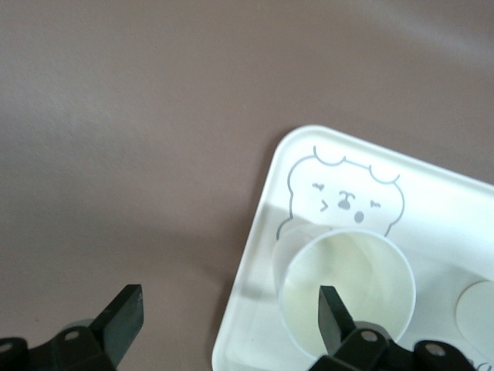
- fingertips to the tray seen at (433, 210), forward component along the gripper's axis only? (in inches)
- approximately 3.6 inches
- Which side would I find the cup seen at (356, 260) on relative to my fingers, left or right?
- right
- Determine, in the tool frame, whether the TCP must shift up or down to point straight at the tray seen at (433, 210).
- up
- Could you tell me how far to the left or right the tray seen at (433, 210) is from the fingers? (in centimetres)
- right by 16.6 centimetres
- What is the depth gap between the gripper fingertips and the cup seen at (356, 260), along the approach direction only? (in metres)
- approximately 0.068 metres
